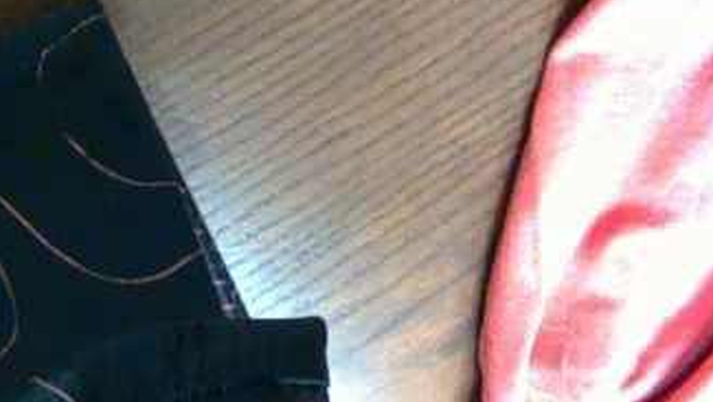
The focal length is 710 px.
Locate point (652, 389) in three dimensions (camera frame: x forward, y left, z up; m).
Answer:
(0.261, -0.100, -0.065)

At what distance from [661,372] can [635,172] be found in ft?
0.237

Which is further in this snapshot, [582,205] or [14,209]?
[582,205]

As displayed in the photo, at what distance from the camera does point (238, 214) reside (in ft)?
0.642

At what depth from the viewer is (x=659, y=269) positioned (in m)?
0.250

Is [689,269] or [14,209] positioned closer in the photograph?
[14,209]

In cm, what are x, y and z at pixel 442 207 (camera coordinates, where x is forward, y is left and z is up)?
(22.5, -2.5, -0.2)

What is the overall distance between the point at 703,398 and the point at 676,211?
0.067 meters

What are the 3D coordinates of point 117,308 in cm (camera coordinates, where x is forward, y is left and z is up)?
(16.0, 5.6, -2.5)

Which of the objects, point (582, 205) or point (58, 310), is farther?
point (582, 205)

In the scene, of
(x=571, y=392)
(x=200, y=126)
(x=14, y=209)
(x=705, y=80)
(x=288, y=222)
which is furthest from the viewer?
(x=571, y=392)

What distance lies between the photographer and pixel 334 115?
198 millimetres

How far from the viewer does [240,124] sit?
187 millimetres

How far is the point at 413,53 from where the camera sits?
0.660ft

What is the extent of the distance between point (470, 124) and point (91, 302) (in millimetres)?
120

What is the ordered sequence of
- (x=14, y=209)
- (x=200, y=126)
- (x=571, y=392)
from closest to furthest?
(x=14, y=209), (x=200, y=126), (x=571, y=392)

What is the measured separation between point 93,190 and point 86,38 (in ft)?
0.114

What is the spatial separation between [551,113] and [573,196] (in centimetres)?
2.9

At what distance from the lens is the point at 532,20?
214 mm

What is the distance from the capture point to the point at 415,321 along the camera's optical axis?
23.8 centimetres

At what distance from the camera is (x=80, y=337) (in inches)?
6.21

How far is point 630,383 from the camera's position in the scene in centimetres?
25.8

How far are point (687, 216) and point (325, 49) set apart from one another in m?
0.128
